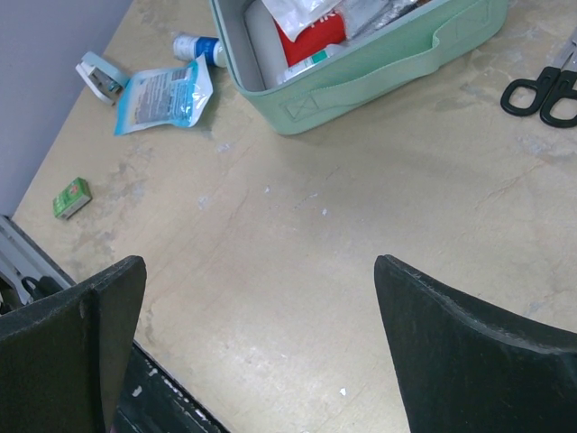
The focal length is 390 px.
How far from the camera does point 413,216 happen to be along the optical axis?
35.8 centimetres

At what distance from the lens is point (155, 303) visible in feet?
1.46

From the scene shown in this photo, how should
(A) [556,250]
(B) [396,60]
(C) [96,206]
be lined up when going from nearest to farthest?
(A) [556,250], (B) [396,60], (C) [96,206]

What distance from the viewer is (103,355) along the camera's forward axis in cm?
10.7

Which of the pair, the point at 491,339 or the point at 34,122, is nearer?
the point at 491,339

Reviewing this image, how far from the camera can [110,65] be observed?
1.834 feet

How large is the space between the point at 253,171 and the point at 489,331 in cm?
37.5

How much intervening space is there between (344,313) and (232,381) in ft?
0.44

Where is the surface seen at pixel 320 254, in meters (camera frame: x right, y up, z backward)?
(0.030, -0.037, -0.382)

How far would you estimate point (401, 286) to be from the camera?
0.12 m

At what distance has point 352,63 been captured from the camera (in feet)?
1.12

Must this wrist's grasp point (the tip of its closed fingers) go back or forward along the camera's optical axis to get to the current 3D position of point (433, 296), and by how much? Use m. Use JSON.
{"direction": "back", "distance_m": 0.046}

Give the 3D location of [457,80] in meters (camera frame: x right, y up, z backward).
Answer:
(0.157, 0.126, -0.376)

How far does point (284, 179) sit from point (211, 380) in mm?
221

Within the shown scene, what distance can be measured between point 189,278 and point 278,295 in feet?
0.37

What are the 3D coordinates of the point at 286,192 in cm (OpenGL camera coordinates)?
(-0.3, 2.5, -41.6)

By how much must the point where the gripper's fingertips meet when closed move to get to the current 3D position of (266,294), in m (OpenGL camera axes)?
(-0.011, -0.061, -0.244)

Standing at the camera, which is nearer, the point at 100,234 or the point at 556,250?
the point at 556,250

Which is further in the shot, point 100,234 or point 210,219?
point 100,234

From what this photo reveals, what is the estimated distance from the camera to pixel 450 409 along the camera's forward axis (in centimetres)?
9.3

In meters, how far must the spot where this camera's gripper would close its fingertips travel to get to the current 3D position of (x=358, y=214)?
0.24

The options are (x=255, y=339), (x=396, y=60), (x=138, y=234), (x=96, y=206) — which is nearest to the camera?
(x=396, y=60)

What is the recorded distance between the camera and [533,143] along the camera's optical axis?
13.20 inches

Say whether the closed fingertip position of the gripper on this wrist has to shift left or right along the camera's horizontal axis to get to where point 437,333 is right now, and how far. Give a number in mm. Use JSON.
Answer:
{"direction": "right", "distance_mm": 49}

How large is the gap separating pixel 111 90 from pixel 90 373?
0.56m

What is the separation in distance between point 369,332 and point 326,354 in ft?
0.14

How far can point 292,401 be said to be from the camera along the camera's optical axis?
35.5 centimetres
